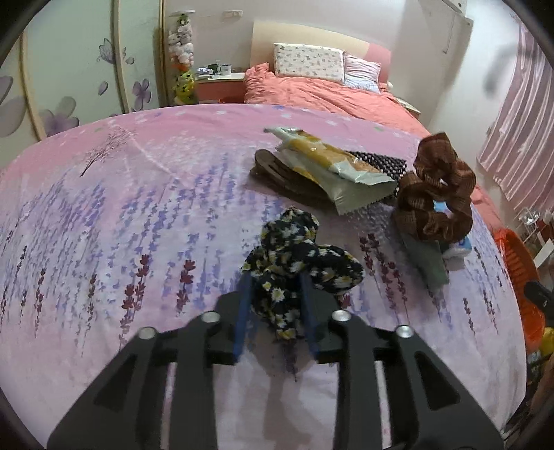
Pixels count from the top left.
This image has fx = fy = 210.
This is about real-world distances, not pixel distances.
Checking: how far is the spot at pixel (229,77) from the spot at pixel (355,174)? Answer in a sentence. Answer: The 3D distance between the spot at pixel (229,77) and the spot at pixel (355,174) comes to 1.91 metres.
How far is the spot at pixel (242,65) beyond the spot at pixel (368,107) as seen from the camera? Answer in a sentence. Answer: Measured from the camera, the spot at pixel (242,65) sits behind the spot at pixel (368,107) by 0.31 metres.
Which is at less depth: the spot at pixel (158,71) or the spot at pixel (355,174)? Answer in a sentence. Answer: Between the spot at pixel (158,71) and the spot at pixel (355,174), the one that comes first in depth is the spot at pixel (355,174).
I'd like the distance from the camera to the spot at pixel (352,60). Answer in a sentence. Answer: In camera coordinates, the spot at pixel (352,60) has a depth of 1.54 metres.
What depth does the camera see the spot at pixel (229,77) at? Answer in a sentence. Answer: The spot at pixel (229,77) has a depth from the camera of 1.50 metres.
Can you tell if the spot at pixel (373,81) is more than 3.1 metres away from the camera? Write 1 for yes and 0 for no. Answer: 0
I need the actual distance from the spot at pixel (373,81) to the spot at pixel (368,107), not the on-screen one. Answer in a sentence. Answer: As the crow flies, the spot at pixel (373,81) to the spot at pixel (368,107) is 0.74 metres.
